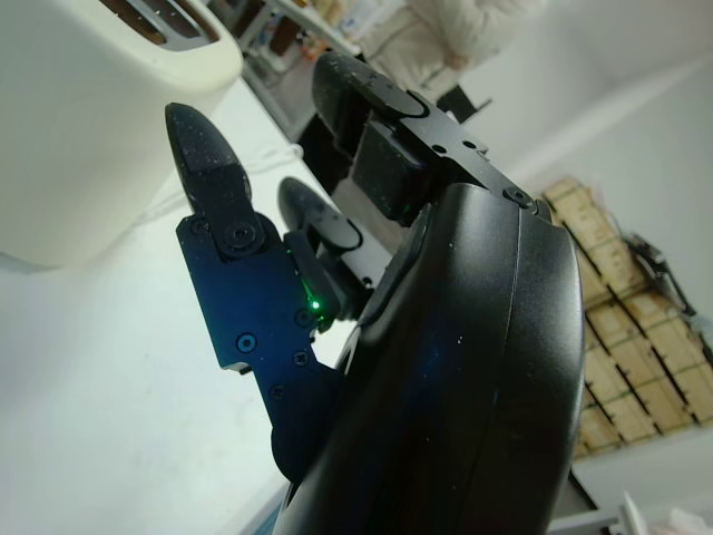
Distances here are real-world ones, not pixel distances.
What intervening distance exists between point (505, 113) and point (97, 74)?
3825 millimetres

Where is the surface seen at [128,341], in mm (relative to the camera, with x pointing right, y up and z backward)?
(-149, -53, -229)

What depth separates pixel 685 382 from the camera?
2673 millimetres

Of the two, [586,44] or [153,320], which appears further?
[586,44]

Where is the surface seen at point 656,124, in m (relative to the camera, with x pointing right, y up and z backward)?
(2.630, 1.183, -2.790)

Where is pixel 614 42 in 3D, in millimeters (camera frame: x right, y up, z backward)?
(2347, 1936, -2876)

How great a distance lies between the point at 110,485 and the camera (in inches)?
7.19

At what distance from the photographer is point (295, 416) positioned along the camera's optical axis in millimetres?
69

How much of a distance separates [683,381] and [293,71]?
166.98 inches

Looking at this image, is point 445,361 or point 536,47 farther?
point 536,47

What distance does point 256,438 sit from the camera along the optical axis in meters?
0.27

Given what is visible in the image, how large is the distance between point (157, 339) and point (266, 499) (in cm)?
14.3

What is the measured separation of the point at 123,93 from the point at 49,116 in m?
0.04

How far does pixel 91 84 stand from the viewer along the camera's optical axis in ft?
0.43

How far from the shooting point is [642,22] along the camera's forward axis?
9.062 feet

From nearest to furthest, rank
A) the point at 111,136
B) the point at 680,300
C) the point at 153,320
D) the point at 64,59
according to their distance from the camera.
the point at 64,59 → the point at 111,136 → the point at 153,320 → the point at 680,300

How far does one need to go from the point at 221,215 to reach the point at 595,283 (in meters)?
3.65

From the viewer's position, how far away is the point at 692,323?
107.40 inches

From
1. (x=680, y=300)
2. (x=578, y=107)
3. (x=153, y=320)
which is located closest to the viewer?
(x=153, y=320)

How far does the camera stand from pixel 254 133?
51.6 cm

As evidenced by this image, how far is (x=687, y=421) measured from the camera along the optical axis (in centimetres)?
270.1

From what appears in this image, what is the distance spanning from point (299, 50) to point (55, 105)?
3530mm

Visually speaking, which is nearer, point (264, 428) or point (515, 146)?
point (264, 428)
